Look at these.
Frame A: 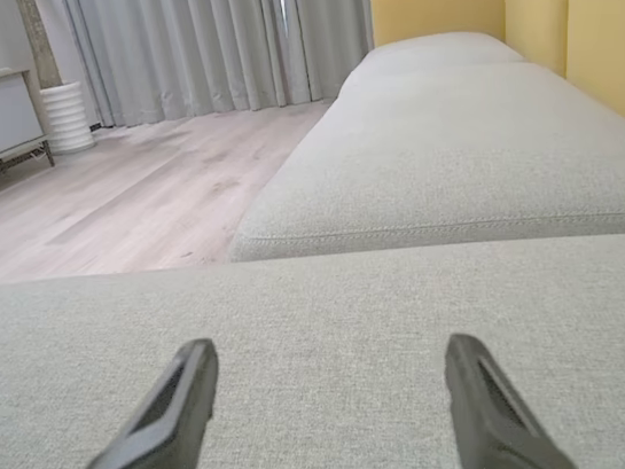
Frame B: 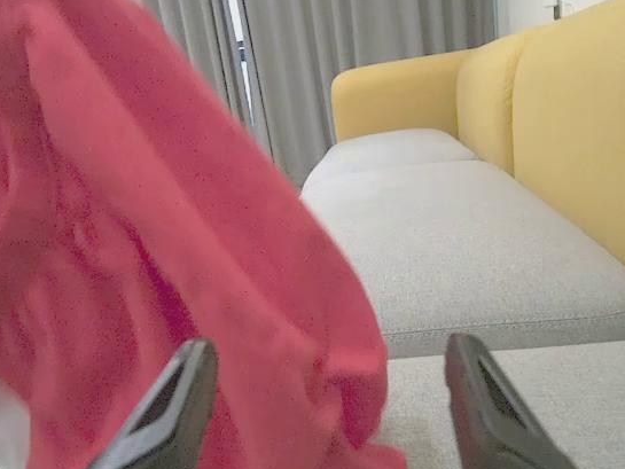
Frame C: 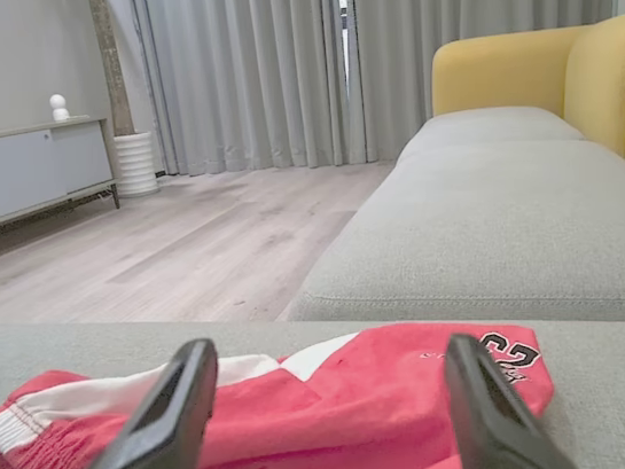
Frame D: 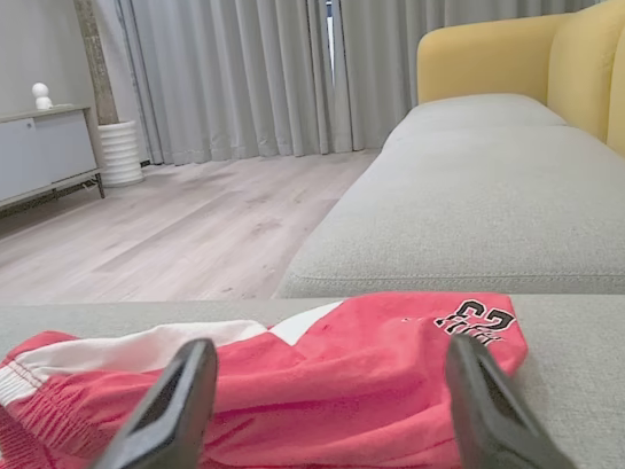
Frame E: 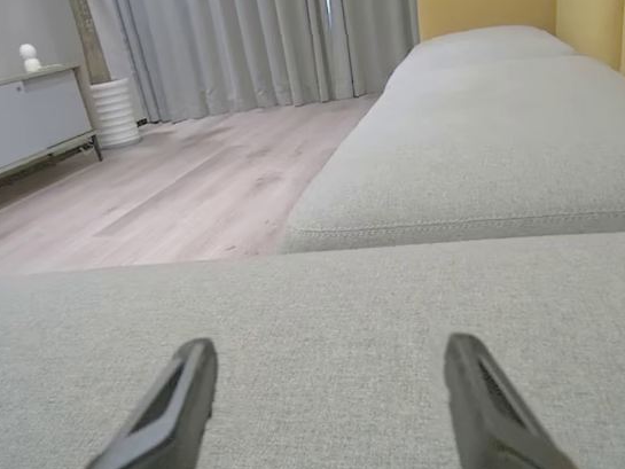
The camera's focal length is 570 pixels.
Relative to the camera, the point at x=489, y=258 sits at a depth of 0.41 m.
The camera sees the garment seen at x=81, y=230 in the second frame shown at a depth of 0.23 m.
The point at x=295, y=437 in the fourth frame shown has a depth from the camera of 0.24 m.
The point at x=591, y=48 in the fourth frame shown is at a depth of 1.72 m.
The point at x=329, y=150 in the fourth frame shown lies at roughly 3.98 m from the camera.
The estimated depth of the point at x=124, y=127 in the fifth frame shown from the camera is 3.47 m.
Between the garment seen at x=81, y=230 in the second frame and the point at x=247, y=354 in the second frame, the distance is 0.08 m.
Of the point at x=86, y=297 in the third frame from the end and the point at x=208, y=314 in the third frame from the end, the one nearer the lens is the point at x=208, y=314 in the third frame from the end.
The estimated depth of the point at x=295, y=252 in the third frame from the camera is 2.05 m.
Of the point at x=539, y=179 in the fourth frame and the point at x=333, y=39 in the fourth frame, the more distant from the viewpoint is the point at x=333, y=39 in the fourth frame.
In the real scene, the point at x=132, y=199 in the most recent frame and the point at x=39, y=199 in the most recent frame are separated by 0.56 m, point to point.
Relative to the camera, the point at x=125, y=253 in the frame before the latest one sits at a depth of 2.13 m.
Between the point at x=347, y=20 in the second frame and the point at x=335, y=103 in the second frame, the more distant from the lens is the point at x=347, y=20 in the second frame.
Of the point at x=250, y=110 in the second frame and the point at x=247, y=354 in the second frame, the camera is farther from the point at x=250, y=110 in the second frame.
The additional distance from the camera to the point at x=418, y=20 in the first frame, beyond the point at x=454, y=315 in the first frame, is 2.41 m.
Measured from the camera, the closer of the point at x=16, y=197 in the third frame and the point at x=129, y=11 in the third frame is the point at x=16, y=197 in the third frame.
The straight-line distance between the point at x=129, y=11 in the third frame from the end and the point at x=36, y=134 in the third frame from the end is 1.74 m.
